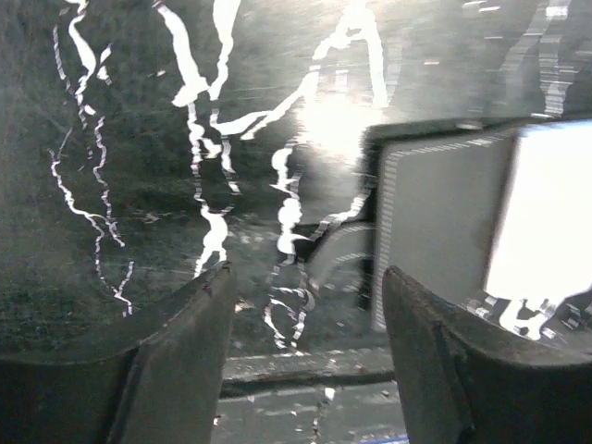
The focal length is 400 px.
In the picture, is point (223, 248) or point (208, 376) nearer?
point (208, 376)

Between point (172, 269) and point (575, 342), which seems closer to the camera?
point (172, 269)

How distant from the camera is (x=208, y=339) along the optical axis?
0.361 feet

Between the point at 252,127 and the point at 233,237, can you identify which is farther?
the point at 233,237

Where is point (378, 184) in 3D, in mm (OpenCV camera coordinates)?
(39, -17, 184)

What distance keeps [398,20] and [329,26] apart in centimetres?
2.7

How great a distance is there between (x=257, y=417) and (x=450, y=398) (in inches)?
8.15

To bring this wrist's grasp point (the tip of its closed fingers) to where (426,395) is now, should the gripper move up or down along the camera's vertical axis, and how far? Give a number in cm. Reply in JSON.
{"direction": "down", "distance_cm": 2.0}

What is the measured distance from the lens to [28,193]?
15.3 cm

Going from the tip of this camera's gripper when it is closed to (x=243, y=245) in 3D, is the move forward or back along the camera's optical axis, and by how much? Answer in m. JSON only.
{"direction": "forward", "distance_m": 0.035}

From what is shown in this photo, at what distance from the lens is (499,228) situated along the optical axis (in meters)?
0.214

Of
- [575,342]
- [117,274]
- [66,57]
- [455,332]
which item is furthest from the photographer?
[575,342]

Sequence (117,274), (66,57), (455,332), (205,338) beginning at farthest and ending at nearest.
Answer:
1. (117,274)
2. (66,57)
3. (205,338)
4. (455,332)

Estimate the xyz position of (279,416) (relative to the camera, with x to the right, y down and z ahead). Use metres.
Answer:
(-0.010, 0.125, 0.256)

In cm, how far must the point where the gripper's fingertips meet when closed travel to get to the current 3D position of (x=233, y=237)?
4.7

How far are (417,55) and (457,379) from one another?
13.2 cm

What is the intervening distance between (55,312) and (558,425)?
0.193 metres

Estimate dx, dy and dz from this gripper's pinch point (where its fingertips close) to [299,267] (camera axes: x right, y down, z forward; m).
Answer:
(-0.003, 0.003, 0.048)

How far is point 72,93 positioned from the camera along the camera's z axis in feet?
0.460

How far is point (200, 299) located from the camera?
10.6 cm

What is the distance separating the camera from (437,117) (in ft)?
0.571

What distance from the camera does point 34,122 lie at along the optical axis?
142mm

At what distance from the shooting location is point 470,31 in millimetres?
159

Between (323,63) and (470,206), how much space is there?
108 mm

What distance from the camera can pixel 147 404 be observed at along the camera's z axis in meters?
0.070

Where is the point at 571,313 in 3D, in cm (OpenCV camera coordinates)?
(19.4, 6.4, 27.0)
